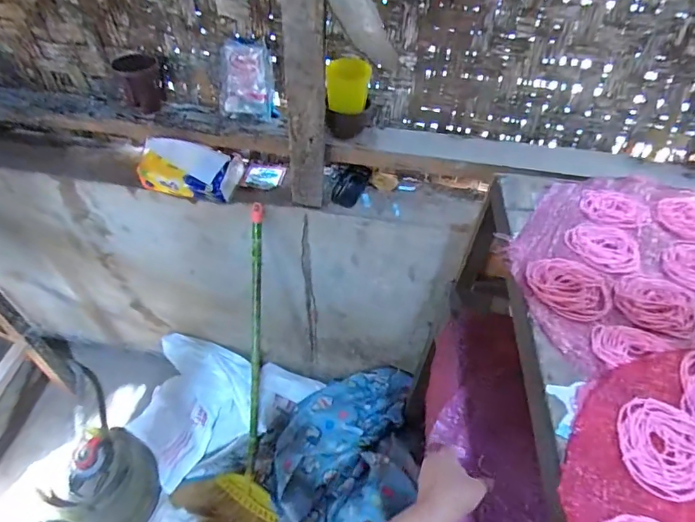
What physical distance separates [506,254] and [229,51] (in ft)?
1.95

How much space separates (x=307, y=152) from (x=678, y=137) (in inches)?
25.61

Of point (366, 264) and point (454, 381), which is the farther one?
point (366, 264)

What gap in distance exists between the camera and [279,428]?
1324mm

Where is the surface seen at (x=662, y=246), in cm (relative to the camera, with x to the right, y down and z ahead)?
(37.2, -1.8, 54.9)

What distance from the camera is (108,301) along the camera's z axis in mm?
1321

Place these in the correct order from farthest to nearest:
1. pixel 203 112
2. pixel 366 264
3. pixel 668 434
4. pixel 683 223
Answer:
pixel 366 264
pixel 203 112
pixel 683 223
pixel 668 434

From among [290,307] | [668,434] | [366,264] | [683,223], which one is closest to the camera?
[668,434]

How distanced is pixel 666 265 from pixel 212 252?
2.736ft

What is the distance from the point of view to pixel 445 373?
2.354ft

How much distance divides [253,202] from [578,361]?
633mm

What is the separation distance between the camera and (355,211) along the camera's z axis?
34.78 inches

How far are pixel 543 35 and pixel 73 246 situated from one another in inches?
43.73

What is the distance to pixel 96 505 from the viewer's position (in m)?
1.00

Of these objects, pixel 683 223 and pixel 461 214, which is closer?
pixel 683 223

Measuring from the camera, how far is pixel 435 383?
73.2 centimetres

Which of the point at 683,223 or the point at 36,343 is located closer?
the point at 683,223

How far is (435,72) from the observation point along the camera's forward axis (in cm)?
82.1

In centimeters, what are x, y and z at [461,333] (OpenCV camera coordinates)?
(18.0, 11.5, 71.7)

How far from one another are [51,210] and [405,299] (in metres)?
0.85

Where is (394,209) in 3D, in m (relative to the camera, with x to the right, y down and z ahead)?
(0.091, -0.101, 0.890)

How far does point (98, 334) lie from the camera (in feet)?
4.78

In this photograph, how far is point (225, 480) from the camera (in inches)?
44.98
